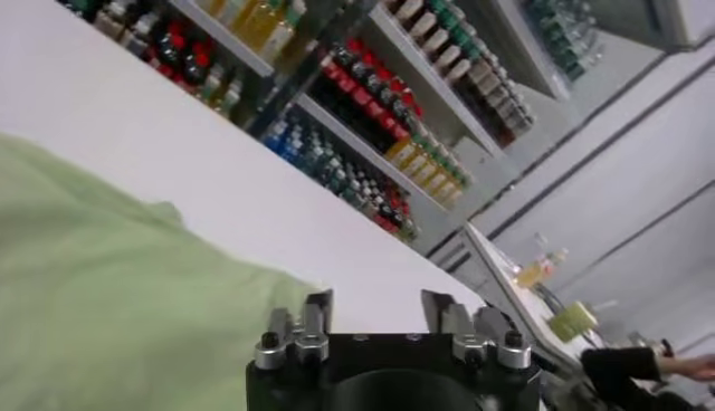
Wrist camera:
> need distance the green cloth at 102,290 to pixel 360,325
259 mm
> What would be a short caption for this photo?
Gripper at a table near bottle shelves
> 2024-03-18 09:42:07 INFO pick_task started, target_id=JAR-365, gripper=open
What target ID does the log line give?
JAR-365
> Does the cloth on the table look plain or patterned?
Plain, with no pattern
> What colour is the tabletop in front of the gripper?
The tabletop is white.
